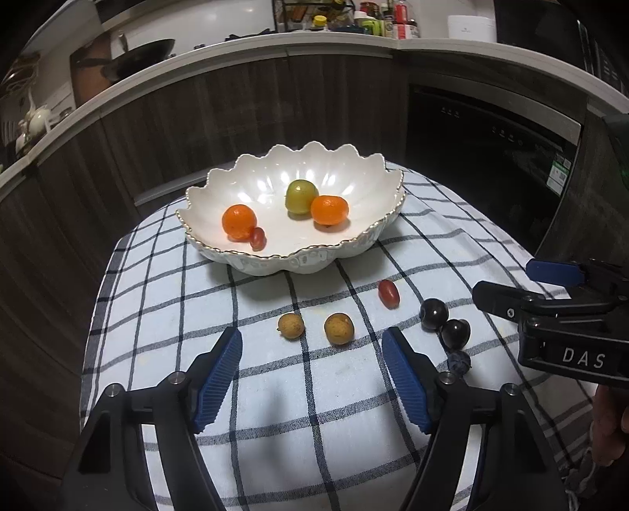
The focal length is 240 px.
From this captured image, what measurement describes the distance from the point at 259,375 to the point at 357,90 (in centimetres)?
80.8

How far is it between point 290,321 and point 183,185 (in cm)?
67.7

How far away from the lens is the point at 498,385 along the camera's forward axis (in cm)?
14.1

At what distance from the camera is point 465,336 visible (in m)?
0.17

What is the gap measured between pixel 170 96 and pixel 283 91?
0.33m

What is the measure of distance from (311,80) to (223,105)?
27.0 centimetres

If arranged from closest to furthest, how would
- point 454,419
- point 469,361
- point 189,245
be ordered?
1. point 454,419
2. point 469,361
3. point 189,245

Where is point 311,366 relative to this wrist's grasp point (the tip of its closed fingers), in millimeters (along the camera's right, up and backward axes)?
(0, -45, -54)

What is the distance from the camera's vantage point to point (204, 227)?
0.28 m

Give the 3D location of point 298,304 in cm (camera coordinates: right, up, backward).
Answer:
(-1.3, -3.5, -23.2)

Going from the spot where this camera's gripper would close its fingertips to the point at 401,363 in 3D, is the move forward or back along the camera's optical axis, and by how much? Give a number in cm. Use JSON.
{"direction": "back", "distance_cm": 4.3}

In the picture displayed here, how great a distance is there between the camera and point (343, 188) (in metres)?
0.35

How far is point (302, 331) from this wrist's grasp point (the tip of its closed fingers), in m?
0.07

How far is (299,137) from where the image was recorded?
0.69 metres

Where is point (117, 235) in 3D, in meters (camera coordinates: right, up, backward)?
(-0.710, 0.119, -0.669)

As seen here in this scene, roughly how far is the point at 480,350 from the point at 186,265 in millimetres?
341

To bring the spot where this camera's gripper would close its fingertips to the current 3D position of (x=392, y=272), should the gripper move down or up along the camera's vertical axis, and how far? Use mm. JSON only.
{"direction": "up", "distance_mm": 30}

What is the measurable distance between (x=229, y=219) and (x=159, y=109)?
0.55m

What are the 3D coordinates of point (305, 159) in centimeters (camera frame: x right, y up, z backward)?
(-1.1, 18.2, -37.7)

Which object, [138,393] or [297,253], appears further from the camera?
[297,253]

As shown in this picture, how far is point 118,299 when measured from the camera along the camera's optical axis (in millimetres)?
244

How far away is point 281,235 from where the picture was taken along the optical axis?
0.30 m

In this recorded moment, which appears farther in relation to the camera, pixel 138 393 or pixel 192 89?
pixel 192 89

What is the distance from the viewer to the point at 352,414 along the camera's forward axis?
152 mm

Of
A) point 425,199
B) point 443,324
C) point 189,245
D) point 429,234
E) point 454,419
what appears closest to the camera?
point 454,419

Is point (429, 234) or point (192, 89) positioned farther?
point (192, 89)

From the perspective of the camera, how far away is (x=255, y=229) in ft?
0.93
